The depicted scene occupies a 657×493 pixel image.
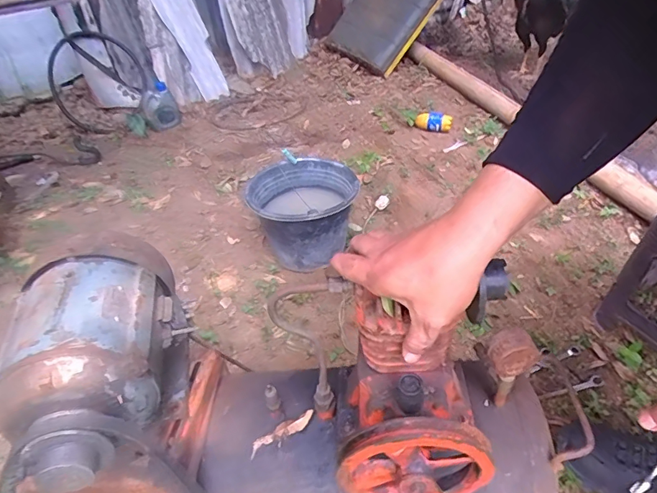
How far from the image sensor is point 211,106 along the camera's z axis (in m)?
1.934

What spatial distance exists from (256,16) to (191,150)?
721 mm

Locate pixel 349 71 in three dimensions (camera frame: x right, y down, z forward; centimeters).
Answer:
(9.7, -79.8, 203.9)

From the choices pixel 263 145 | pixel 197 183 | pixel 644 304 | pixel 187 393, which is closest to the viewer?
pixel 187 393

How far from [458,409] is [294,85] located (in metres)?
1.789

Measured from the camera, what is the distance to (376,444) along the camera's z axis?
402 mm

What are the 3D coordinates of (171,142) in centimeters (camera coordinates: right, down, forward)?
(-58.6, -38.9, 169.4)

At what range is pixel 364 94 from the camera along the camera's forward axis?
191.3 cm

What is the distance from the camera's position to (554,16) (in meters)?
1.596

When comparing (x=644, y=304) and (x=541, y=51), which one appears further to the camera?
(x=541, y=51)

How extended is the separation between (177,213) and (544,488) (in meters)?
1.202

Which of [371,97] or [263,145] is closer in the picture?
[263,145]

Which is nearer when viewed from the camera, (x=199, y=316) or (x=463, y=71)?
(x=199, y=316)

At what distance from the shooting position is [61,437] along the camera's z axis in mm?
399

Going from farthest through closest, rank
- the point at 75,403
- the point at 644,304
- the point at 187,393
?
1. the point at 644,304
2. the point at 187,393
3. the point at 75,403

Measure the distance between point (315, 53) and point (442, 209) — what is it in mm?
1255

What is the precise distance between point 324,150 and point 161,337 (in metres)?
1.208

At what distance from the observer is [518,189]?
336 mm

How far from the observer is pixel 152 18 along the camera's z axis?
1.750 meters

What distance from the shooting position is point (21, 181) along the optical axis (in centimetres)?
147.3

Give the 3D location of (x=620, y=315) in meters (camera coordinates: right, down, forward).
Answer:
(0.601, 0.142, 0.908)

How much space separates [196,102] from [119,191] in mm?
662

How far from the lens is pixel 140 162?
157.4 centimetres
